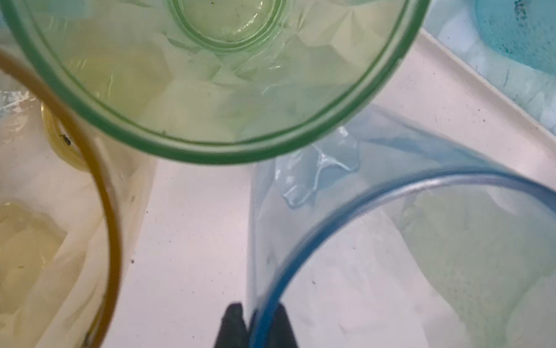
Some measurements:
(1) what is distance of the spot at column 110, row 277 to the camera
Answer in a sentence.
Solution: The camera is 9.2cm from the spot at column 110, row 277.
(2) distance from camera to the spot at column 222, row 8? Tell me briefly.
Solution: Roughly 19.9cm from the viewpoint.
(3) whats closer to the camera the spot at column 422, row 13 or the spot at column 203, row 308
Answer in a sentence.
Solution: The closer one is the spot at column 422, row 13.
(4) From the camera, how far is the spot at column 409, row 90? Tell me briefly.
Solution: 22.8cm from the camera.
